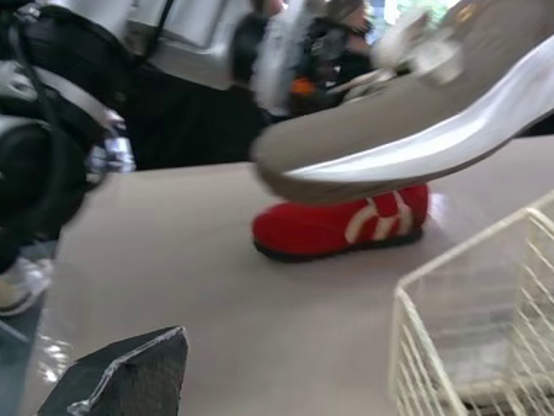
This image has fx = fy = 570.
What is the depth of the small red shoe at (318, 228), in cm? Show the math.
Real size ~ 14.4 cm
Endpoints: (253, 237), (426, 214)
Size in pixels = sqrt((426 - 253)**2 + (237 - 214)**2) = 175 px
Depth = focal length * real size / size in pixels = 570 * 14.4 / 175 = 46.9 cm
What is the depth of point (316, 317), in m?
0.40
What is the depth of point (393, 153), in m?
0.26
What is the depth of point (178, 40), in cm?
36.5
